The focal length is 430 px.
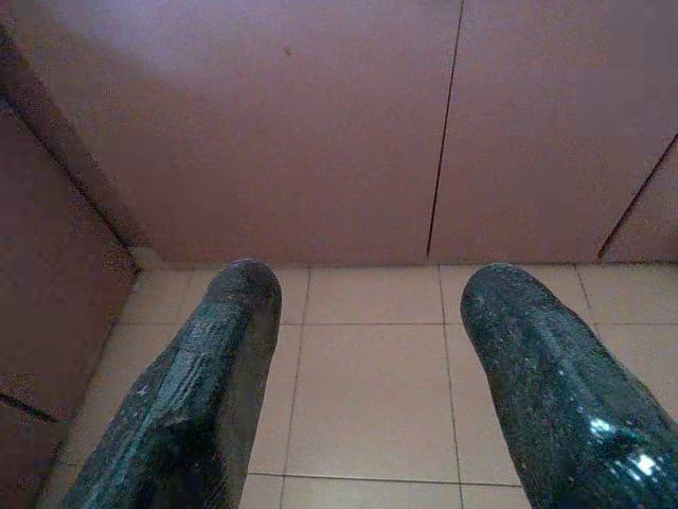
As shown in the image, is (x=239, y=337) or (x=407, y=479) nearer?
(x=239, y=337)

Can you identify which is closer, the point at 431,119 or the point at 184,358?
the point at 184,358

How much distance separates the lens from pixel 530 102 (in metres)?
0.598

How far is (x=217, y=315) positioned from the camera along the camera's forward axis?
74 millimetres

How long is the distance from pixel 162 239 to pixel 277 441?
1.603 ft

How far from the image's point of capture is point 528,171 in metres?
0.699

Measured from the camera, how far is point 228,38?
551mm

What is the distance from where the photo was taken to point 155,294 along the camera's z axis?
972mm

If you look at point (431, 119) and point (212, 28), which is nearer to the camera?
point (212, 28)

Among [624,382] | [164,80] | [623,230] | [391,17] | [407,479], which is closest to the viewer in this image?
[624,382]

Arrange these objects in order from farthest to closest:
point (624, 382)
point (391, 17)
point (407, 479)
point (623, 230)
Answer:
point (623, 230) > point (407, 479) > point (391, 17) > point (624, 382)

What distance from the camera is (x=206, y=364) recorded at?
6.3cm

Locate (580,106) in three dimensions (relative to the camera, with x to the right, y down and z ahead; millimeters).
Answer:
(331, -202, 599)

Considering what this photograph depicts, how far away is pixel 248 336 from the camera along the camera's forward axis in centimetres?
7.4

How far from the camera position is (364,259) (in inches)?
36.60

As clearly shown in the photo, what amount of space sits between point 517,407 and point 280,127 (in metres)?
0.639

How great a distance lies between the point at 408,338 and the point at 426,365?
0.209ft

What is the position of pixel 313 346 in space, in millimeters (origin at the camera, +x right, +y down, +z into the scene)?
(-63, 191, 859)

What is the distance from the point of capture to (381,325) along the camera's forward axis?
0.872 metres

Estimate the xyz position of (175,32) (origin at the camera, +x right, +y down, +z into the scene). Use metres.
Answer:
(-0.219, -0.282, 0.551)

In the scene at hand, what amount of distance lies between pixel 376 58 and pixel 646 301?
72.5cm

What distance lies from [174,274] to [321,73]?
632mm

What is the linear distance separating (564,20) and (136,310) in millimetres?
942
